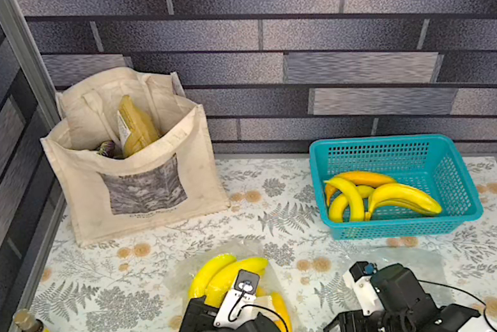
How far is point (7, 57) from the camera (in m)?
0.971
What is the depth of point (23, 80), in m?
1.039
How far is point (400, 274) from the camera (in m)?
0.690
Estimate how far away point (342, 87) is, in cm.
110.4
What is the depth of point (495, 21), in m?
0.992
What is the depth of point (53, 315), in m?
0.953
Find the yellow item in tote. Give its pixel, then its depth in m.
(143, 130), 0.957 m
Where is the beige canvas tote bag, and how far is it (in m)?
(178, 178), 0.986 m
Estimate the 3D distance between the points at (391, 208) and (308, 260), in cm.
24.9
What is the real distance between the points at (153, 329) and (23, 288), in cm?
35.0
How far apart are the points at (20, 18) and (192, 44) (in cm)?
35.3
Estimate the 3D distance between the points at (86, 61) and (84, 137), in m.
0.177
